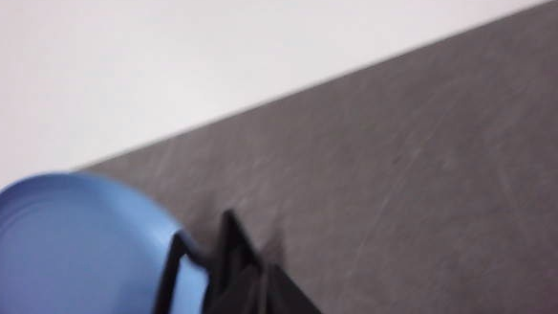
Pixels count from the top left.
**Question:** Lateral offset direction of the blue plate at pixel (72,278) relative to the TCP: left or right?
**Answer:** left

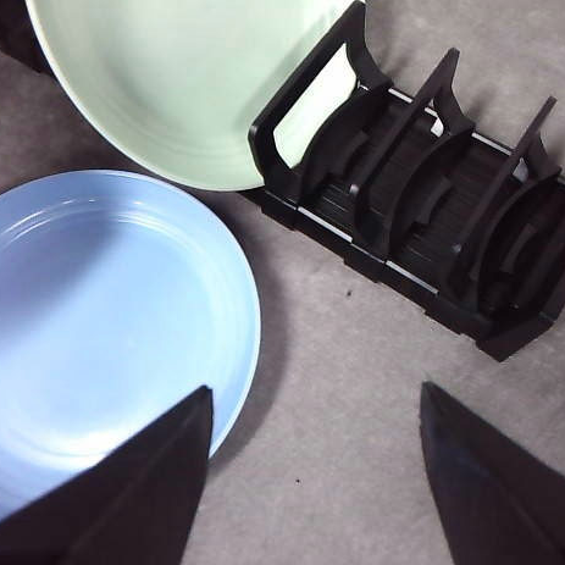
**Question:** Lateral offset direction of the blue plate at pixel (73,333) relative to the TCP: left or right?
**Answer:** left

